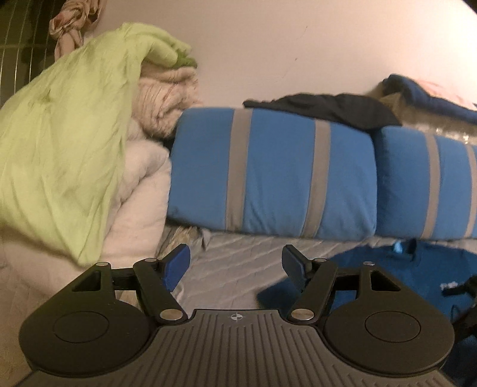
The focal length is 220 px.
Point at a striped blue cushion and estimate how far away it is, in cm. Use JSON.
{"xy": [298, 176], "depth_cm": 48.6}
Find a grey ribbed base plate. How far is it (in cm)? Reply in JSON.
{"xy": [231, 348], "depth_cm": 4.6}
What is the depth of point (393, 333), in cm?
4.2
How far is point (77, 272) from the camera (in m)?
0.25
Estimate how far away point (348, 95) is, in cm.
57.4
